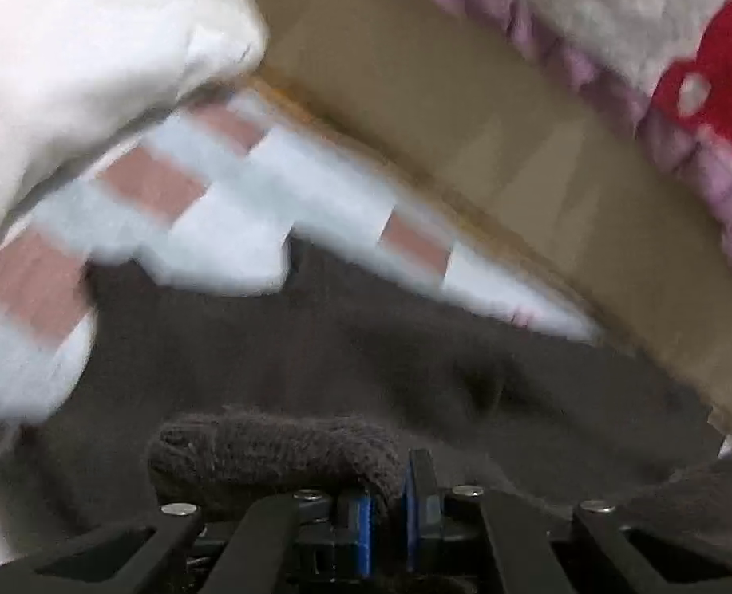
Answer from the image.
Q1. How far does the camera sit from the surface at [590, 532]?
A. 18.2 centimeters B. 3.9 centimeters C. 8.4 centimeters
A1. C

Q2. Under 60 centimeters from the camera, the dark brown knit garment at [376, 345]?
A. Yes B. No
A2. A

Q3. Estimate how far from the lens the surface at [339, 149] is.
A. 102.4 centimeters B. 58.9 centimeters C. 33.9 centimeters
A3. B

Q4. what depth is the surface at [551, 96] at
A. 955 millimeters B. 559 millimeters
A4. B

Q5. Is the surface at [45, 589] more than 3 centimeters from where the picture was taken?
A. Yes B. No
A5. A

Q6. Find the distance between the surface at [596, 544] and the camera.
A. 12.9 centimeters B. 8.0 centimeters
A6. B

